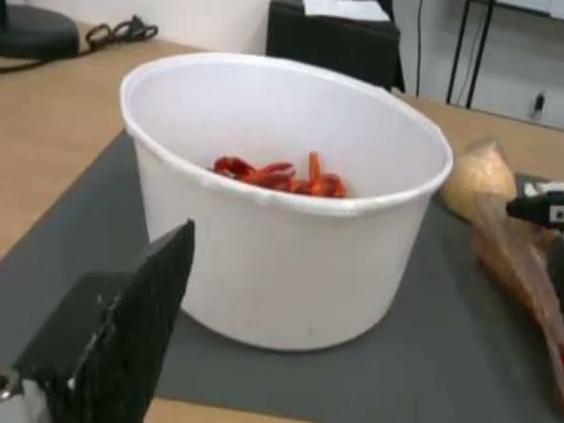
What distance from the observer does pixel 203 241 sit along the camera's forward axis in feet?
0.845

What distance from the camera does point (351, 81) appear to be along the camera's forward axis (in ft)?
1.345

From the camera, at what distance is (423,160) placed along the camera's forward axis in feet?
1.110

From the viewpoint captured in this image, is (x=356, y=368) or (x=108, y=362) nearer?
(x=108, y=362)

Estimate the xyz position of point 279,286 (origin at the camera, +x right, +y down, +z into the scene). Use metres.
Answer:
(-0.001, 0.031, 0.257)

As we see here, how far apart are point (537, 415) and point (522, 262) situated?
0.120 metres

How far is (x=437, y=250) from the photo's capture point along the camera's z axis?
40.6cm

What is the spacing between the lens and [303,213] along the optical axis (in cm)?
23.1

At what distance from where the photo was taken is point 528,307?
34.1 cm

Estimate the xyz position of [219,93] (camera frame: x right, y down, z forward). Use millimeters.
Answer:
(-52, -76, 408)

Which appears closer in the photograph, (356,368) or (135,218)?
(356,368)

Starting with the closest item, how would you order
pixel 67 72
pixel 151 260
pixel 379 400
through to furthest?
pixel 151 260 < pixel 379 400 < pixel 67 72

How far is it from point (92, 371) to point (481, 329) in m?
0.308

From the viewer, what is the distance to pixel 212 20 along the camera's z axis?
2.765 ft

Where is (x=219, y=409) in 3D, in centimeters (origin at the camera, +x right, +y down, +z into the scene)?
(-3.4, 8.1, 25.2)

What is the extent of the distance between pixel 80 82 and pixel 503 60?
2.929m

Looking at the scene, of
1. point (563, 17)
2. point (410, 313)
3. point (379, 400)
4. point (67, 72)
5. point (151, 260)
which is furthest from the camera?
point (563, 17)

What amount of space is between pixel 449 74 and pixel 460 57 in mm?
192

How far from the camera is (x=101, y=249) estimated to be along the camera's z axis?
1.127ft

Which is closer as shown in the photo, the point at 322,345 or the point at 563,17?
the point at 322,345

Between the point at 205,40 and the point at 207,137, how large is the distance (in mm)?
491

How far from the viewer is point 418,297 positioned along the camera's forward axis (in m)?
0.347

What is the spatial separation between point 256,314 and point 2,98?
41.0 cm
